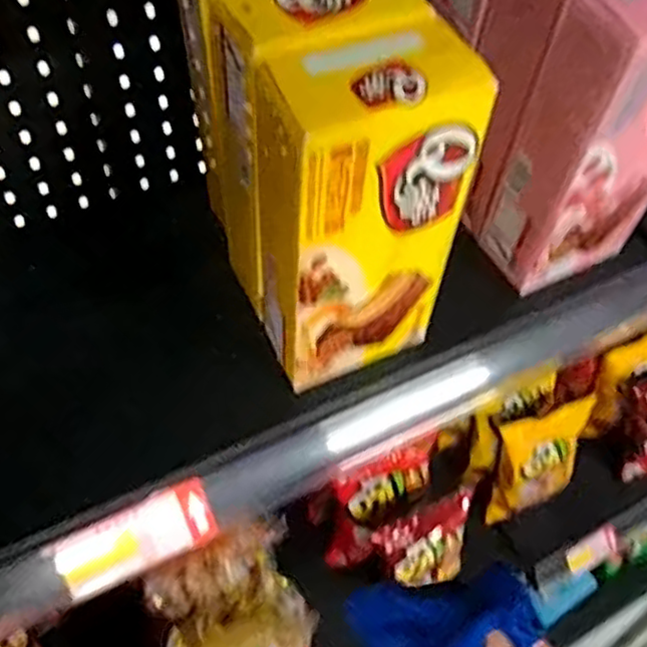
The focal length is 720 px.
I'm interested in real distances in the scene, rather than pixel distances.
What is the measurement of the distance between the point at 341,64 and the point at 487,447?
80.4 centimetres

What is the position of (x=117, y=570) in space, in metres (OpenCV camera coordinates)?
(-0.128, 0.153, 0.453)

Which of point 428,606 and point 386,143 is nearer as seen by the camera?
point 386,143

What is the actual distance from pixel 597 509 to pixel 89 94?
956 mm

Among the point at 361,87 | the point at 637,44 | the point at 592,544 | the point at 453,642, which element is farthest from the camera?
the point at 592,544

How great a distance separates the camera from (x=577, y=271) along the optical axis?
1.893 feet

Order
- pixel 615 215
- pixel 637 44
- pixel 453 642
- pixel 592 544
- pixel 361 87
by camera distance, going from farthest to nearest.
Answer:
pixel 592 544 > pixel 615 215 > pixel 453 642 > pixel 637 44 > pixel 361 87

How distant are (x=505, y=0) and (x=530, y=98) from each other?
6.4 cm

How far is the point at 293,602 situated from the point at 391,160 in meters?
0.64

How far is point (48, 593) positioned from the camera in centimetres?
43.5

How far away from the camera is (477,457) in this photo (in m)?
1.07

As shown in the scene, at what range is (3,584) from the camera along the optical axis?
0.43 metres

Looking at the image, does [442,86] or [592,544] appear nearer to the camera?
[442,86]

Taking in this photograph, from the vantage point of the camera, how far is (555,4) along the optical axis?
0.42 metres

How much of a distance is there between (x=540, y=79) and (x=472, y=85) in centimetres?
13.2

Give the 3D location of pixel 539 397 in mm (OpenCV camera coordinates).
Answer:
(314, 108, 1039)

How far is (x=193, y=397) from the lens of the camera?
72.5cm

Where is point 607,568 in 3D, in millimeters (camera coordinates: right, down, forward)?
(515, 444, 1298)

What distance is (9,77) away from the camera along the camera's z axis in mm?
475

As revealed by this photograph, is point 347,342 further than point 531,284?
No

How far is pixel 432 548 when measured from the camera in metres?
0.90

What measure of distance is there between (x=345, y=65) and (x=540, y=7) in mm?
163

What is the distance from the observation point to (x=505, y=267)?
1.825ft
